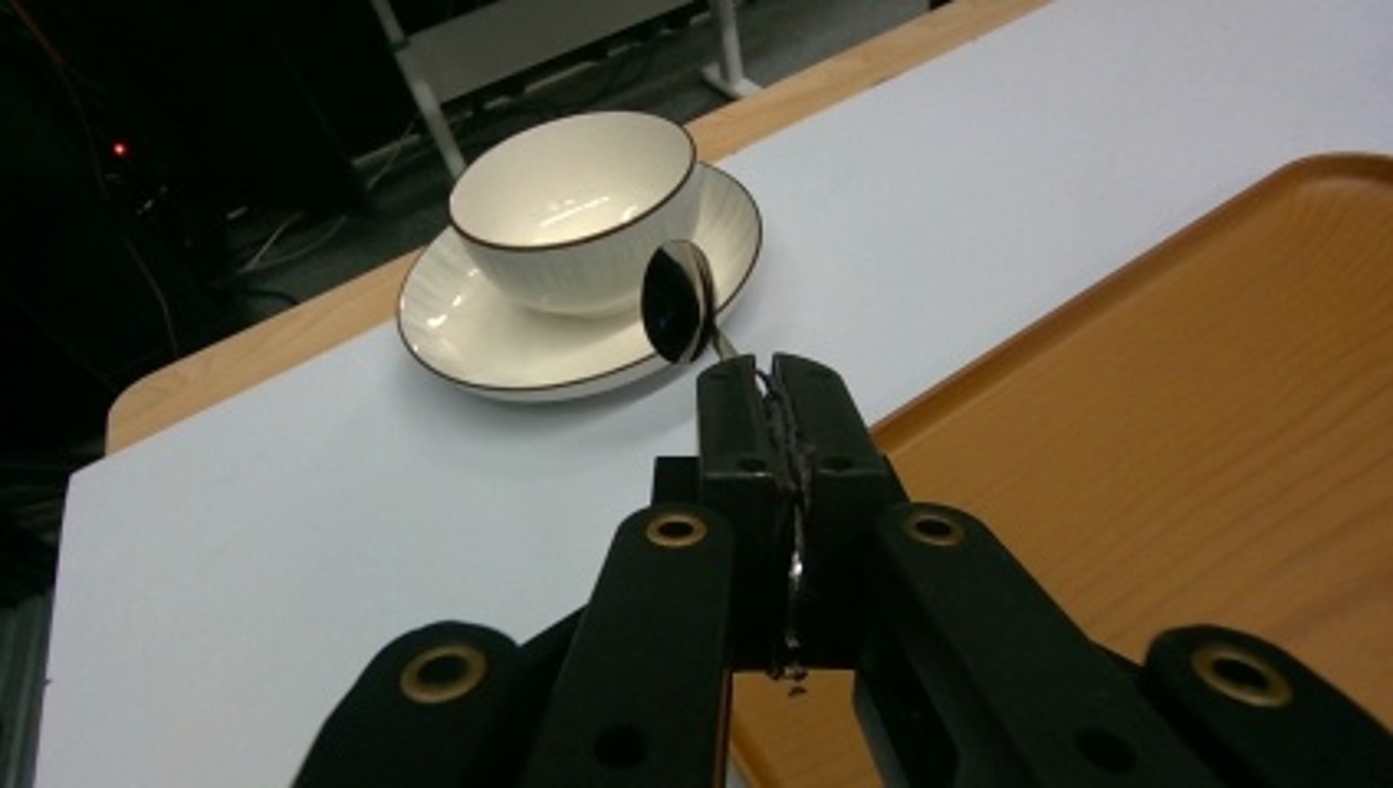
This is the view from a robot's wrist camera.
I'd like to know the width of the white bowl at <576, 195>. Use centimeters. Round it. approximately 11 centimeters
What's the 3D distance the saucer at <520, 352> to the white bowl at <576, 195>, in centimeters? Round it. approximately 9 centimeters
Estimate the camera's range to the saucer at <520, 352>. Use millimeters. approximately 340 millimeters
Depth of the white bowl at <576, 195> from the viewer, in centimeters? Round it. approximately 37 centimeters
